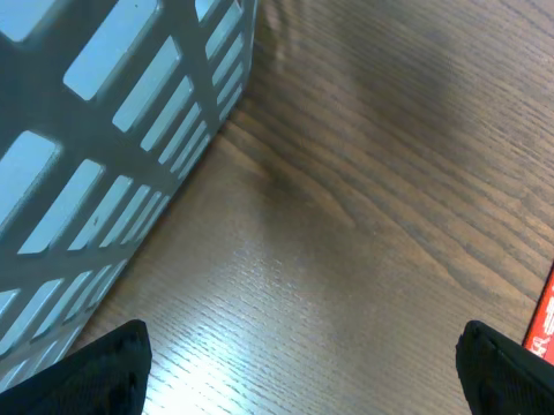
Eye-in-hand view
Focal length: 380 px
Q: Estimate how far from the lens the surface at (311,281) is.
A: The camera is 232 mm from the surface at (311,281).
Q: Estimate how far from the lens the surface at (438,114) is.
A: The camera is 246 mm from the surface at (438,114).
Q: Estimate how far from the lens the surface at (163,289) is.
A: The camera is 231 mm from the surface at (163,289).
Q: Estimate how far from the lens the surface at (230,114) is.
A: The camera is 244 mm from the surface at (230,114).
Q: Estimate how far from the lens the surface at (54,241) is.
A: The camera is 131 mm from the surface at (54,241).
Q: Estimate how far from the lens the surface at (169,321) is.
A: The camera is 229 mm from the surface at (169,321).
